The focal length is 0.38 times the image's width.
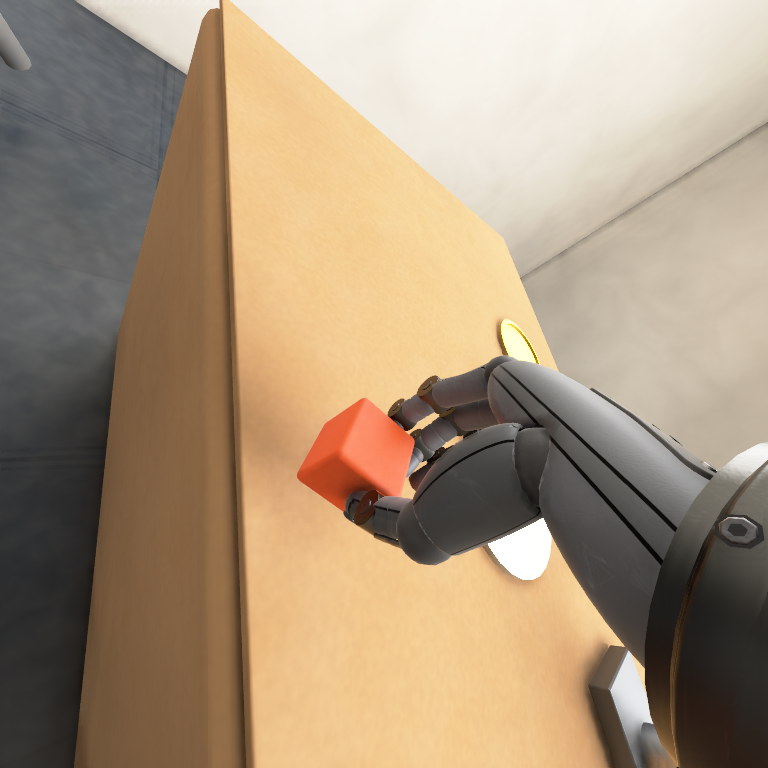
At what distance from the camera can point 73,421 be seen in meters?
0.660

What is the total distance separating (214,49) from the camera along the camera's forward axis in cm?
30.3

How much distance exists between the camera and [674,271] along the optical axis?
2.226m

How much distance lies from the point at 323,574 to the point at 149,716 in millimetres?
161

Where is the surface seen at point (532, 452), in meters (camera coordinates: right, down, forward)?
(0.034, 0.016, 0.073)

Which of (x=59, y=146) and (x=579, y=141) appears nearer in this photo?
(x=59, y=146)

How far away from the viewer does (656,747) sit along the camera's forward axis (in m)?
0.269

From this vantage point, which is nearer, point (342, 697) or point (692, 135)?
point (342, 697)

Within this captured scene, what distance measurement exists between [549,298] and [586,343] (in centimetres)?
51.8

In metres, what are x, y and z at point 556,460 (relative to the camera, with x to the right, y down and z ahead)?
(0.036, 0.016, 0.067)

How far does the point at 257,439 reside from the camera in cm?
17.3

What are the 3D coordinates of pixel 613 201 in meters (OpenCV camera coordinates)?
(1.672, -1.329, 2.349)

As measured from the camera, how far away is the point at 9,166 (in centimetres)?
75.5

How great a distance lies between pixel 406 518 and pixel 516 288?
64.7 cm

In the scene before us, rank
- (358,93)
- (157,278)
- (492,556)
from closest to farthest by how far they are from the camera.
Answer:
(492,556)
(157,278)
(358,93)

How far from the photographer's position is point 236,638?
14.4 centimetres

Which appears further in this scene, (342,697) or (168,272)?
(168,272)

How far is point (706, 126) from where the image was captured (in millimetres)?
1927

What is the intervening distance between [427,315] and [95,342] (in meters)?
0.804

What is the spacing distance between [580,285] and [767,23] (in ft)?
4.754

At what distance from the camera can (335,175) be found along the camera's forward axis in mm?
336

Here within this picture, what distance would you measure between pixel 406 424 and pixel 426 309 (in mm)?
225

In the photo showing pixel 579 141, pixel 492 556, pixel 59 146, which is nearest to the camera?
pixel 492 556
